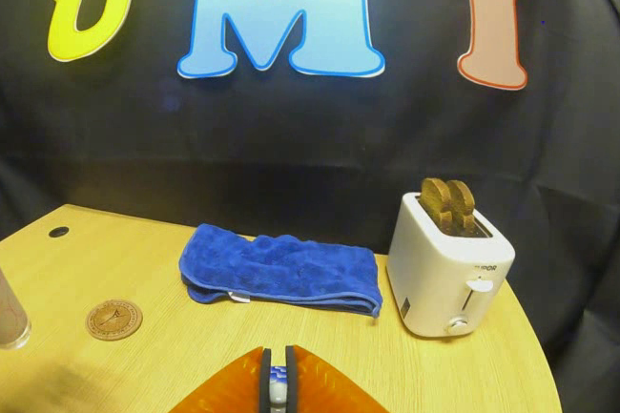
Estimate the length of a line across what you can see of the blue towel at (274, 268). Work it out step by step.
Real span ≈ 33.0 cm
Opposite edges: (179, 261), (376, 276)
Span in pixels = √((376 − 179)² + (276 − 261)²) = 198 px
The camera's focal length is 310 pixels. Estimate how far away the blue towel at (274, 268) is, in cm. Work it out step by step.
Depth = focal length × real span / span in pixels = 310 × 33.0 / 198 = 51.7 cm
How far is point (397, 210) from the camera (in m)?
0.54
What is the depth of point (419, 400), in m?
0.27
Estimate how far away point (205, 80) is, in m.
0.49
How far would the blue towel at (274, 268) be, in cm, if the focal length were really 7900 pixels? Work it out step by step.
Depth = focal length × real span / span in pixels = 7900 × 33.0 / 198 = 1316.7 cm
